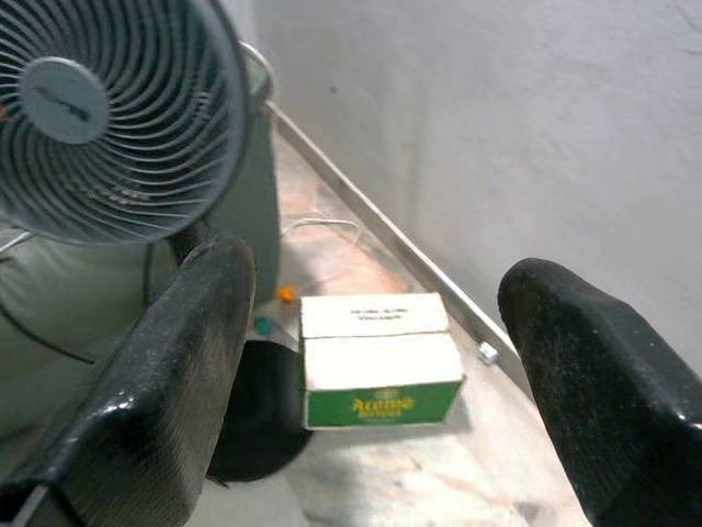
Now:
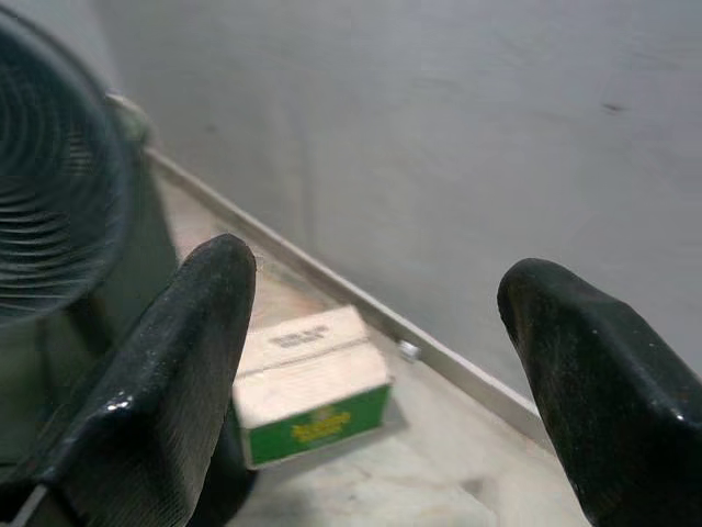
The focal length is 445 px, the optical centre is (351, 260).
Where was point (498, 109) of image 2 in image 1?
[656, 107]
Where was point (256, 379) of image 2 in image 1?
[326, 344]
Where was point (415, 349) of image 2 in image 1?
[494, 352]
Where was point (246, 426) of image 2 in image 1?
[309, 388]
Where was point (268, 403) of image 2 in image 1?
[334, 371]
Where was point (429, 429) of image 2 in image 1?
[492, 439]
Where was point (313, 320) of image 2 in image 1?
[394, 299]
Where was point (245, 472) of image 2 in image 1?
[301, 430]
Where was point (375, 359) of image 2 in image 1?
[450, 353]
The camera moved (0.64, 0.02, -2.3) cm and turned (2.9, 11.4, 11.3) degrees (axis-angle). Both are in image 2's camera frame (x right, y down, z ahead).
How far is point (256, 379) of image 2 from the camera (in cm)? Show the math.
Match in image 1: (326, 344)
Lens distortion: small
Corrected for the turn = (326, 344) rotated by (-2.9, -11.4, -11.3) degrees = (255, 383)
Shift in y = 383 − 379 = 4 px, too small to triangulate
Depth ≈ 80.2 cm
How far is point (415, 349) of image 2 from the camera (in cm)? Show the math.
Match in image 1: (494, 352)
Lens distortion: small
Corrected for the turn = (494, 352) rotated by (-2.9, -11.4, -11.3) degrees = (419, 351)
Shift in x = 419 − 415 = 4 px, too small to triangulate
Depth ≈ 102.0 cm
